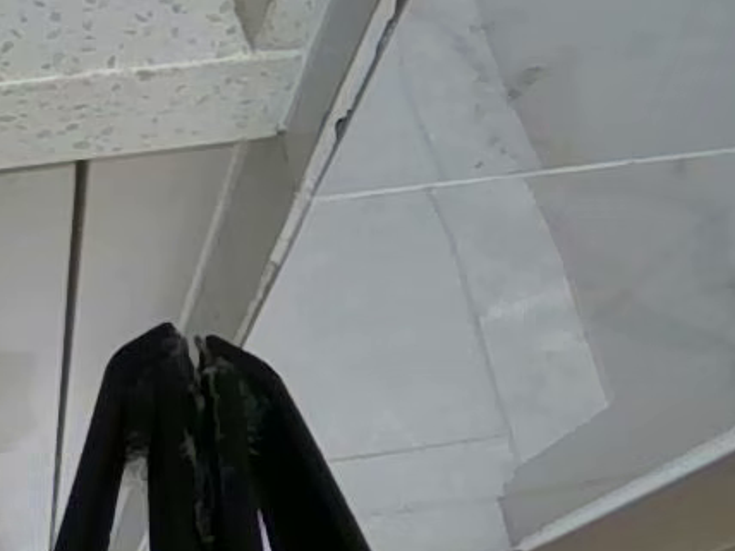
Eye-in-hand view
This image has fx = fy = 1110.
[request] Between the surface at (188, 35) and the surface at (631, 520), what's the distance? [inches]
[reply] roughly 26 inches
[request] How far are the surface at (258, 0) and the surface at (540, 514) from each other? [inches]
[reply] roughly 24 inches
[request] Depth estimate for the surface at (631, 520), please. [inches]
[reply] roughly 33 inches
[request] So how far away from us is the surface at (188, 35) in this picture? [inches]
[reply] roughly 11 inches
[request] Compute the depth of the surface at (540, 526) in camera coordinates. [inches]
[reply] roughly 34 inches
[request] At what distance from the camera does the surface at (258, 0) appear? [inches]
[reply] roughly 11 inches
[request] Give me the range from the camera to the surface at (540, 514). [inches]
[reply] roughly 33 inches
